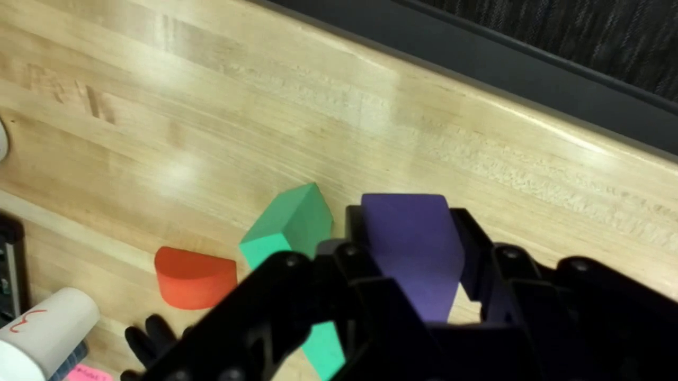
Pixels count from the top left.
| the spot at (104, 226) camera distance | 0.397 metres. |
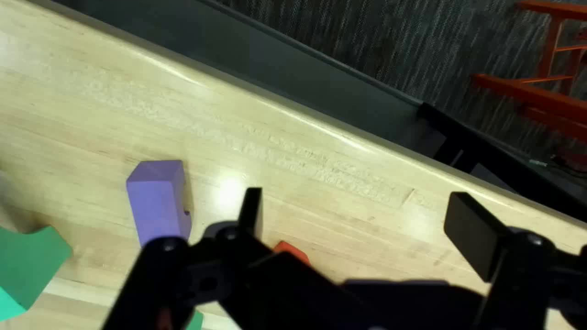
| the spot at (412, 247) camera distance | 0.381 metres. |
